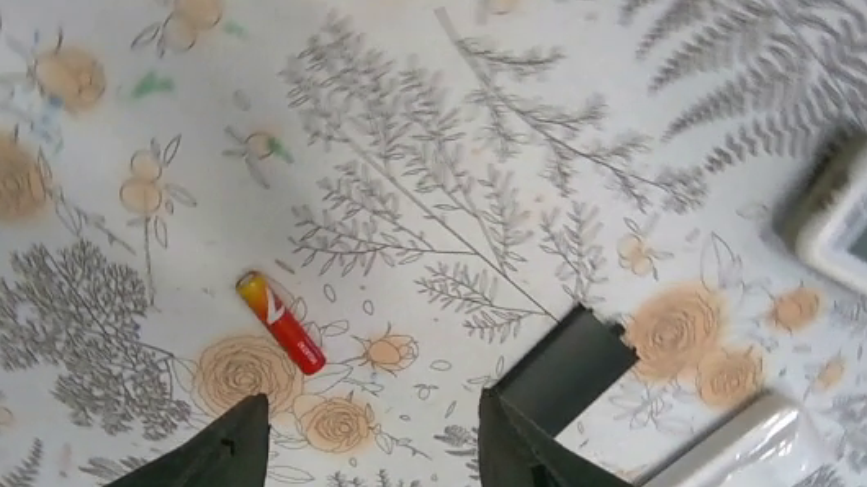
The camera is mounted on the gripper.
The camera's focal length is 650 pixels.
Looking at the image, does the red battery seen at (x=254, y=288) sit to the right of the end effector? True or false?
False.
With 3 centimeters more along my pointing direction, would I still be short of the red battery seen at (x=254, y=288)? True or false?
True.
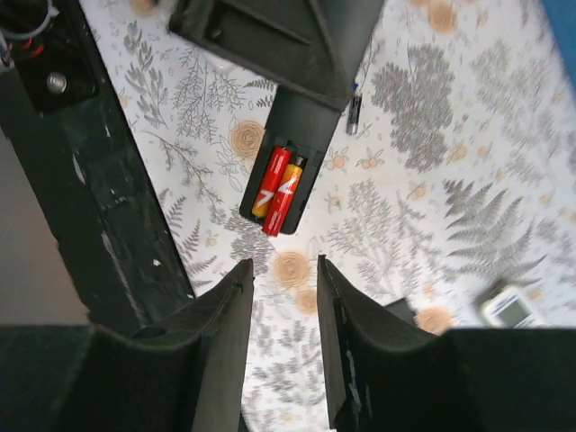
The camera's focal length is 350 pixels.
With 15 centimeters more along my pointing direction, would I still be short of the red battery seen at (x=281, y=155)? True or false?
False.
